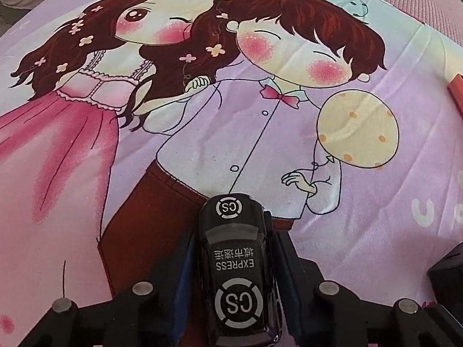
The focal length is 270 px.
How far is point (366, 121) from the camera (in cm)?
16.3
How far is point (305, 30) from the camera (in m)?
0.197
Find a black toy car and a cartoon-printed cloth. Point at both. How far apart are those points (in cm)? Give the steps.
Black toy car: at (244, 320), depth ≈ 9.1 cm
Cartoon-printed cloth: at (170, 80), depth ≈ 16.7 cm
Gap in the image plane ≈ 12.4 cm
Depth gap = 16.7 - 9.1 = 7.6 cm
Total distance = √(gap in the image plane² + depth gap²) = √(12.4² + 7.6²) = 14.5 cm
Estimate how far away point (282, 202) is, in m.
0.134
